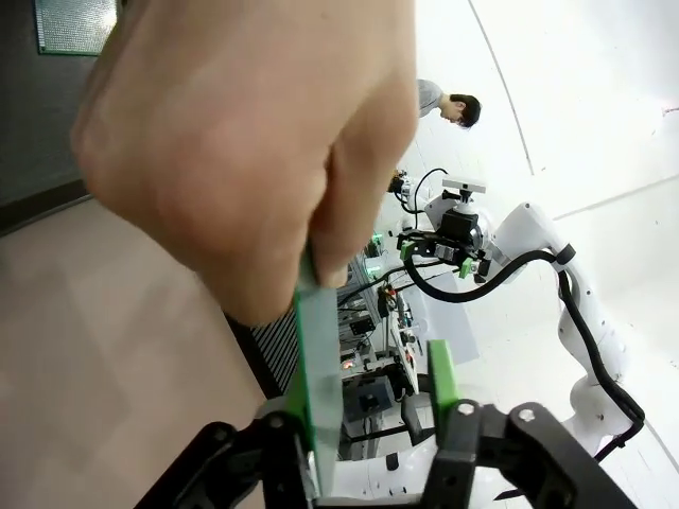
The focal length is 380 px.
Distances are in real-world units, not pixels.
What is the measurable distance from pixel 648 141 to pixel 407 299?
3677 millimetres

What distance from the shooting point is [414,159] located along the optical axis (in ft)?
12.54

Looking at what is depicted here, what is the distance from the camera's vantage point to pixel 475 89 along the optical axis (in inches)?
138.38

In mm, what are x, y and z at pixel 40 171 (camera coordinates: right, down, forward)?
(-235, -70, 233)

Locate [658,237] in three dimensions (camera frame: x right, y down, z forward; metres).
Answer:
(4.085, -0.298, 3.706)

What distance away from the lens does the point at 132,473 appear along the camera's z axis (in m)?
0.23

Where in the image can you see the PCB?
(318, 371)

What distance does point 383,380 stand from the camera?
287.2 cm

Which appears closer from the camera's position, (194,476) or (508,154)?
(194,476)

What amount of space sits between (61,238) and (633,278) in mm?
5438

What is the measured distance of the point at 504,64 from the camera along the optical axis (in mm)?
3381

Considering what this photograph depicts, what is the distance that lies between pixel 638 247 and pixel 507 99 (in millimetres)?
2524

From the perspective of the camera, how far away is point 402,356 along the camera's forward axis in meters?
2.51

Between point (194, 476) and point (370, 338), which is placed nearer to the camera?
point (194, 476)

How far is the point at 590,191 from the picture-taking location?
367.2 cm

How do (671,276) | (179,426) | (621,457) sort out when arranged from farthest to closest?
(671,276) > (621,457) > (179,426)

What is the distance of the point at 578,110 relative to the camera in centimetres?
341.5

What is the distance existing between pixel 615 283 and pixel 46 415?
529.5 centimetres
